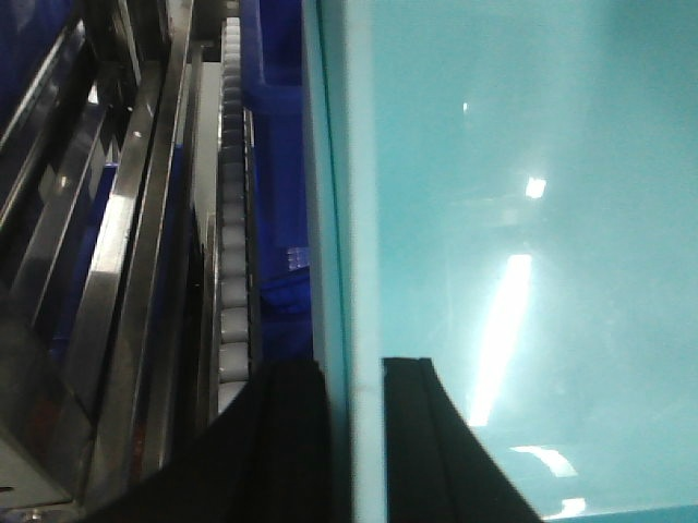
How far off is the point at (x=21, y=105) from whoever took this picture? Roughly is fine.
Roughly 52 centimeters from the viewpoint.
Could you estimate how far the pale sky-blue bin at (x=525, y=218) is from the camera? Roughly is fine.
That's 20 centimeters.
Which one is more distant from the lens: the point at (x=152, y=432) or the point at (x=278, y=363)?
Looks like the point at (x=152, y=432).
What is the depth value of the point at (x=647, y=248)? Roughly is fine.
Roughly 20 centimeters from the viewpoint.
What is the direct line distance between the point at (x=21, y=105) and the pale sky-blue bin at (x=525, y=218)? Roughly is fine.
Roughly 50 centimeters.
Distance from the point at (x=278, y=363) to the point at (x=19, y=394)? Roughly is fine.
Close to 22 centimeters.
